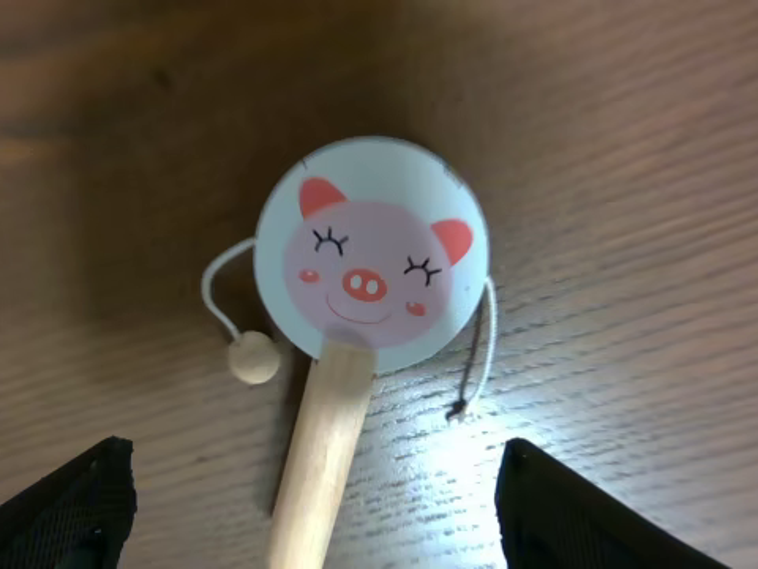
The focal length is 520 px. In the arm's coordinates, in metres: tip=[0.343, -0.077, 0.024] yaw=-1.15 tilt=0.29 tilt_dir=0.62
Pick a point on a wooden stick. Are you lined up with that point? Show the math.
Wooden stick: at (340, 380)
Where the gripper would land: (310, 416)
Gap right in the picture ≈ 0.006 m
Gap up in the picture ≈ 0.009 m
Picture right, in the arm's axes = (cos(yaw), sin(yaw)) = (cos(-1.15), sin(-1.15)) = (0.408, -0.913)
Picture up, in the arm's axes = (-sin(yaw), cos(yaw)) = (0.913, 0.408)
Move = gap right · picture right + gap up · picture up = 0.006 · (0.408, -0.913) + 0.009 · (0.913, 0.408) = (0.011, -0.002) m
New position = tip + move = (0.343, -0.077) + (0.011, -0.002) = (0.354, -0.079) m
Distance to move = √(0.011² + (-0.002)²) = 0.011 m
Lined up (within 0.02 m)? 0.011 < 0.02, so yes
